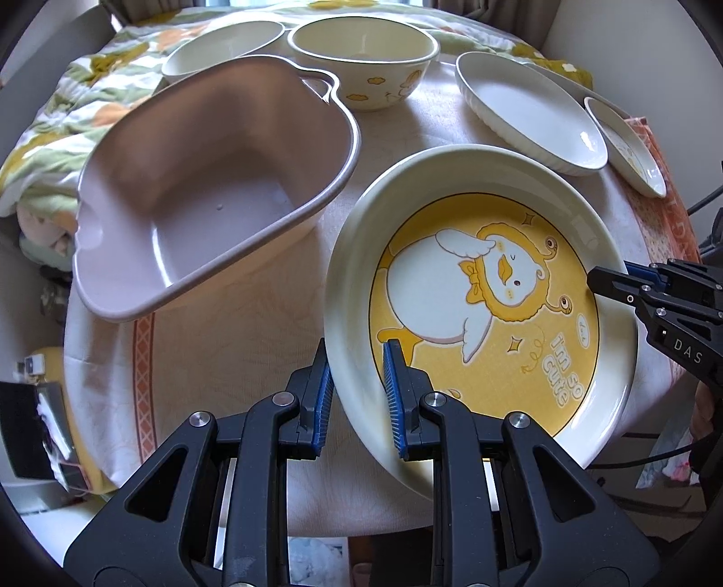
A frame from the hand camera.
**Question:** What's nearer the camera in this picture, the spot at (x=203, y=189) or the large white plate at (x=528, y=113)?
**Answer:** The spot at (x=203, y=189).

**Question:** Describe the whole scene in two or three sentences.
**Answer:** A wide-angle view shows a table covered with a pale cloth that has patterned reddish bands, holding a basin, bowls and plates. A black gripper reaches in from the bottom and holds the rim of a round plate with a cartoon duck on it, while another black gripper reaches in from the right. Behind the table is patterned fabric in green, white, yellow and orange.

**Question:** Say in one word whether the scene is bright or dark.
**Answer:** Bright

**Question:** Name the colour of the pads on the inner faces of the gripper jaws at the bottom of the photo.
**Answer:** Blue

